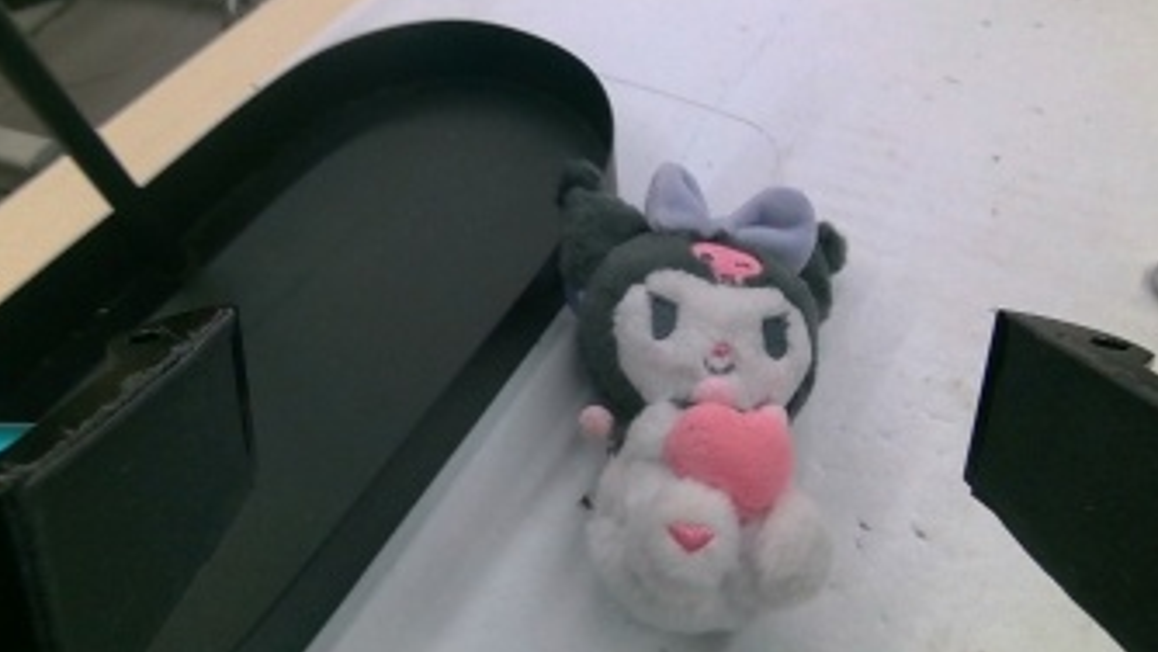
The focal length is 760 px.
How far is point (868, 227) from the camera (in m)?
0.261
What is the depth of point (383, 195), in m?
0.302
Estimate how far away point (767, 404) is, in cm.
18.4
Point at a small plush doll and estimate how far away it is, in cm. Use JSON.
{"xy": [698, 286], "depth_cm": 19.0}
